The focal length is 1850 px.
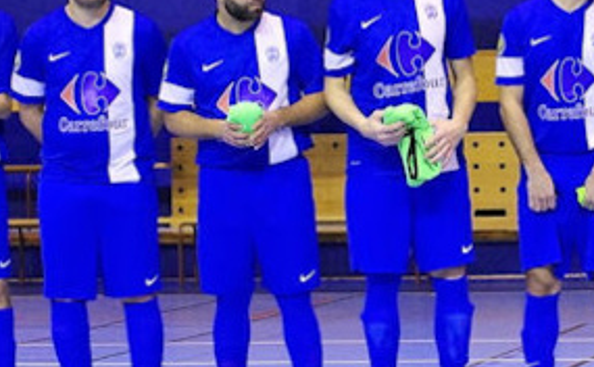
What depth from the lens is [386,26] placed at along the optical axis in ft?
25.1

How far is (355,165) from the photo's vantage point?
770 cm

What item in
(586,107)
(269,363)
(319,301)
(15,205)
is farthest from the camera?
(15,205)

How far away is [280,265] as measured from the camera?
768cm

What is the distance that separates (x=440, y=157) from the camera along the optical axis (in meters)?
7.46

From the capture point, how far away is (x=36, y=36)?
7.84 meters

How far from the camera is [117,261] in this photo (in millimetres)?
7739

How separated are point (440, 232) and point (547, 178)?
488mm

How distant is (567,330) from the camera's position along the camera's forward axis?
12780 mm

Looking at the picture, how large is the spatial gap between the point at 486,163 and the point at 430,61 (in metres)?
10.9

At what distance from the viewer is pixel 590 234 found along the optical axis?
7.47 metres

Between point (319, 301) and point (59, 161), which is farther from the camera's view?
point (319, 301)

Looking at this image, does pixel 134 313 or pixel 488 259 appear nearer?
pixel 134 313

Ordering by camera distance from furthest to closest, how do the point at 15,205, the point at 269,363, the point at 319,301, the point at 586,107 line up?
1. the point at 15,205
2. the point at 319,301
3. the point at 269,363
4. the point at 586,107

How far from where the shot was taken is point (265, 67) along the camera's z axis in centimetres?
773

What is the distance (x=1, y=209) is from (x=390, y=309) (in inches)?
68.6

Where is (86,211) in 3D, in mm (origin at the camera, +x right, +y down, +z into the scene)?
(-880, 117, 7755)

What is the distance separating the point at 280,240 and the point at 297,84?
0.68 m

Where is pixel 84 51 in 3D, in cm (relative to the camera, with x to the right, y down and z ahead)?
(-90, -56, 779)

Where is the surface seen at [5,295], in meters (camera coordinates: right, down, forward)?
(-1.26, 0.48, 8.05)

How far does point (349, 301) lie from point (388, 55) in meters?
8.78

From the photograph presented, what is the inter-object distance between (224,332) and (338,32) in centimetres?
134

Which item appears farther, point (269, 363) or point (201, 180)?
point (269, 363)
